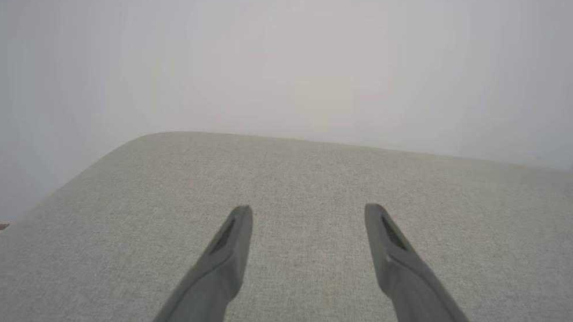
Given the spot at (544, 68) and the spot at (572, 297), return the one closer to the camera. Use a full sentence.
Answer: Between the spot at (544, 68) and the spot at (572, 297), the lens is nearest to the spot at (572, 297).
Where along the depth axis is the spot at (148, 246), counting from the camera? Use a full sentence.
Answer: The spot at (148, 246) is at a depth of 27.2cm.
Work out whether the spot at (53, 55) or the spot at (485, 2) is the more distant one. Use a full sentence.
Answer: In terms of distance to the camera, between the spot at (53, 55) and the spot at (485, 2) the larger belongs to the spot at (53, 55).
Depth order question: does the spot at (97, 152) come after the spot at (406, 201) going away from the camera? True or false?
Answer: true
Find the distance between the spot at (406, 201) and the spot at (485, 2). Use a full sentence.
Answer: The actual distance between the spot at (406, 201) and the spot at (485, 2) is close to 47.4cm.
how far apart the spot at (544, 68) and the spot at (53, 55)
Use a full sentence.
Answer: In the real scene, the spot at (544, 68) and the spot at (53, 55) are separated by 109.8cm, point to point.
